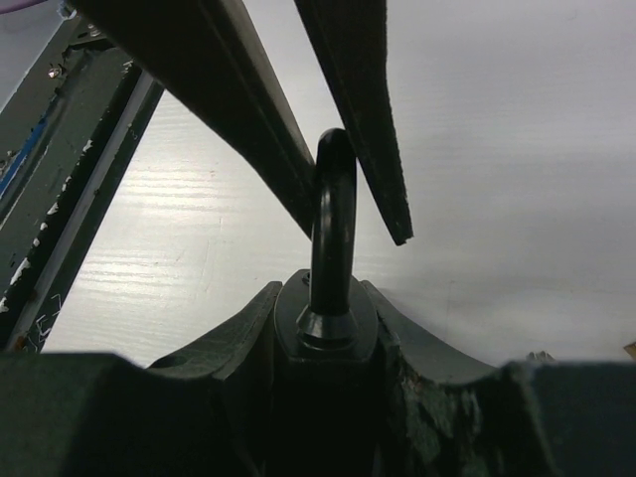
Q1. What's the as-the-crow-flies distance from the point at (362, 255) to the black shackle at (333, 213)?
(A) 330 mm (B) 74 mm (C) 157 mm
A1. (B)

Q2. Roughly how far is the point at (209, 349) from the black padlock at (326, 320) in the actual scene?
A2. 27 mm

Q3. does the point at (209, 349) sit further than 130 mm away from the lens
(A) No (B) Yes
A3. (A)

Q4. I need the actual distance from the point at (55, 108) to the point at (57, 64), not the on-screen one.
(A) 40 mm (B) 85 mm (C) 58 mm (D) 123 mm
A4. (C)

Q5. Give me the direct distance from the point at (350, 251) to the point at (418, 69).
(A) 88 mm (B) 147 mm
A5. (B)

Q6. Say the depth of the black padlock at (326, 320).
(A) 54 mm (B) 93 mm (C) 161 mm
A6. (B)

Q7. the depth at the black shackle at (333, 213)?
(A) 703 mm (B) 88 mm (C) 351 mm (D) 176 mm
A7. (B)

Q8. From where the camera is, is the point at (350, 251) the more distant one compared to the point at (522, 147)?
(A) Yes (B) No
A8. (B)

